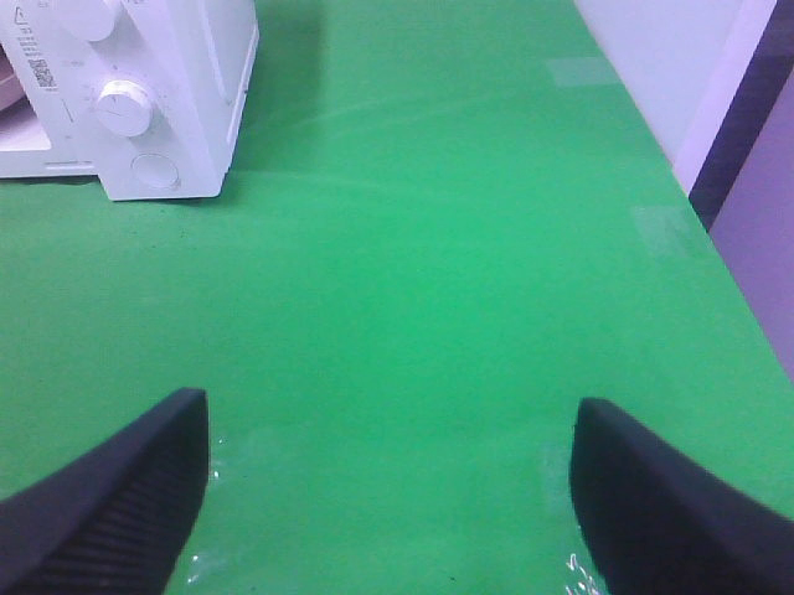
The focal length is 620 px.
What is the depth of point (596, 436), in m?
0.112
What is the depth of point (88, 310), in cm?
45.9
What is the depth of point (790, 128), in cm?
97.1
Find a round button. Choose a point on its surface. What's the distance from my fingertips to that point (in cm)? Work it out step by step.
Where the fingertips would meet: pixel (398, 436), depth ~ 12.0 cm
Round button: pixel (125, 108), depth ~ 43.2 cm
Ahead = object depth - fingertip depth = 43.2 - 12.0 = 31.2 cm
Right of the fingertips ~ -18.8 cm
Down from the fingertips ~ -14.7 cm
Distance = sqrt(ahead**2 + right**2 + down**2) = sqrt(31.2**2 + (-18.8)**2 + (-14.7)**2) = 39.3 cm
